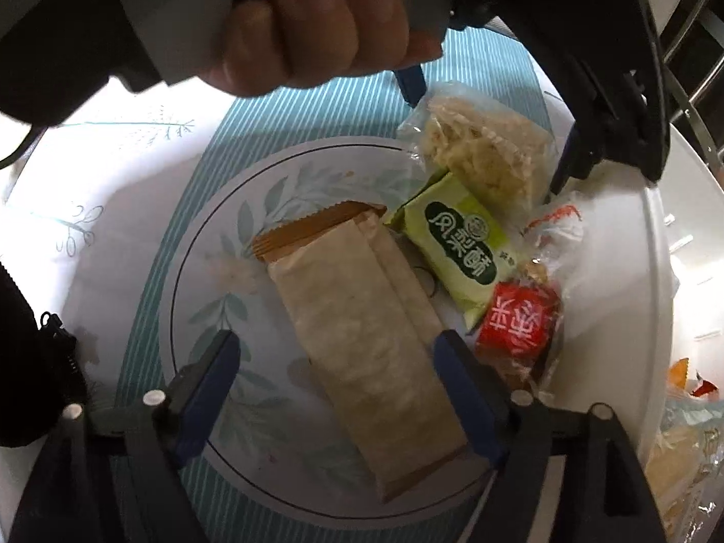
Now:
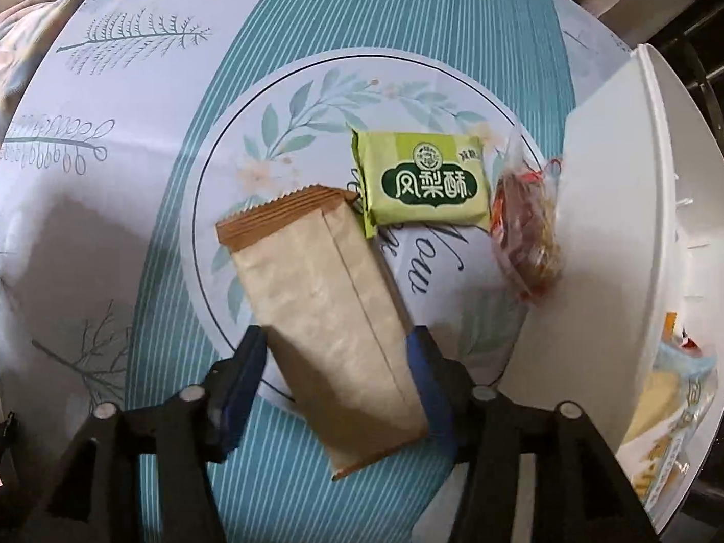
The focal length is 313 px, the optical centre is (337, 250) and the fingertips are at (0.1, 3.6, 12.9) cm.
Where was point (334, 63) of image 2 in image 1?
[308, 156]
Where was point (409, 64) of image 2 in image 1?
[384, 150]
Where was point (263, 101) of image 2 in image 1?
[239, 198]
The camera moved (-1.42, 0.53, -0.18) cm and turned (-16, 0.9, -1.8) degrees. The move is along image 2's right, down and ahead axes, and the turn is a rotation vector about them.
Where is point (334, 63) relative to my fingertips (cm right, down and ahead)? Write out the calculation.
Same point in image 1: (308, 156)
Lens distortion: large, but it mostly cancels out here
With the camera's turn undone = (308, 156) rotated by (16, -0.9, 1.8) degrees = (304, 48)
Parallax in x = 304 − 334 = -30 px
Pixels from centre = 304 − 337 = -33 px
Depth = (focal length × move right − pixels from centre × move ahead) ÷ parallax = (313 × (-1.42) − (-33) × (-0.18)) ÷ (-30) = (-444.46 − 5.94) ÷ (-30) = -450.4 ÷ (-30) = 15.0 cm
Right of the camera ≈ -0.2 cm
Down from the camera ≈ -10.3 cm
From the fingertips = (right, down, depth) − fingertips = (-0.2, -10.3, 15.0) − (0.1, 3.6, 12.9) = (-0.3, -13.9, 2.1) cm
Between the fingers? no
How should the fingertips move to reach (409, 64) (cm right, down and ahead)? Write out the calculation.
Same point in image 1: (384, 150)
Lens distortion: too large to triangulate
Depth ≈ 15.3 cm
Right of the camera ≈ 4.1 cm
Down from the camera ≈ -10.7 cm
From the fingertips = (right, down, depth) − fingertips = (4.1, -10.7, 15.3) − (0.1, 3.6, 12.9) = (4.0, -14.3, 2.4) cm
Between the fingers? no
